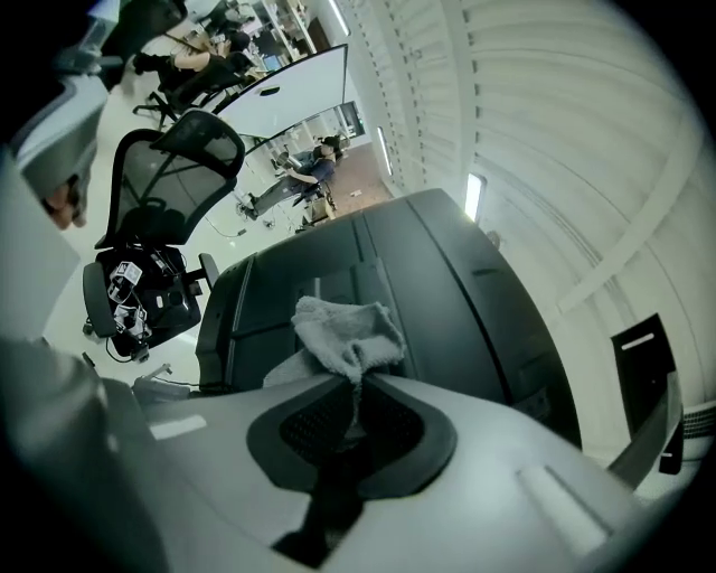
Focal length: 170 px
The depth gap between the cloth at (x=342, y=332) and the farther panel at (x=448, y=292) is 12.4 centimeters.
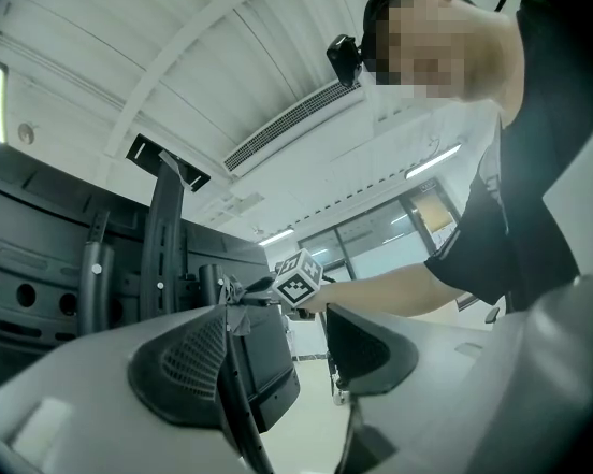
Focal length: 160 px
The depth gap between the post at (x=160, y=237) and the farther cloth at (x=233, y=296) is 8.4 centimeters.
